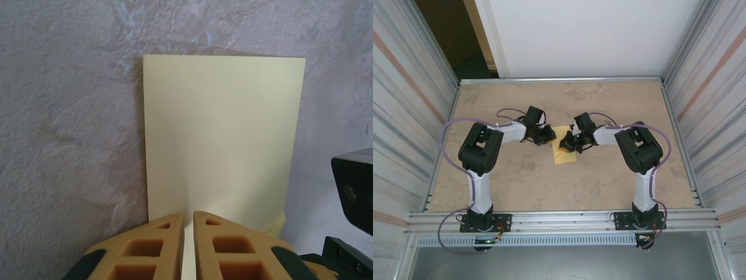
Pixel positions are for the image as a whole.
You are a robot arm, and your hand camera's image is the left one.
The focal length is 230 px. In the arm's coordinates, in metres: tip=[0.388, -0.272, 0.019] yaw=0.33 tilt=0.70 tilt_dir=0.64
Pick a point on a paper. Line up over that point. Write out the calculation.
Paper: pixel (224, 129)
Going straight down, the gripper lands at: (184, 220)
Error right in the image ≈ 0.021 m
Error up in the image ≈ 0.036 m
Image right, in the arm's axes = (cos(yaw), sin(yaw)) = (cos(0.33), sin(0.33)) = (0.946, 0.324)
Image up, in the arm's axes = (-sin(yaw), cos(yaw)) = (-0.324, 0.946)
Move = error right × image right + error up × image up = 0.021 × (0.946, 0.324) + 0.036 × (-0.324, 0.946) = (0.008, 0.041) m
Goal = tip + move = (0.388, -0.272) + (0.008, 0.041) = (0.396, -0.231) m
Length of the move = √(0.008² + 0.041²) = 0.042 m
Lined up to begin with (within 0.02 m)? 0.042 ≥ 0.02, so no
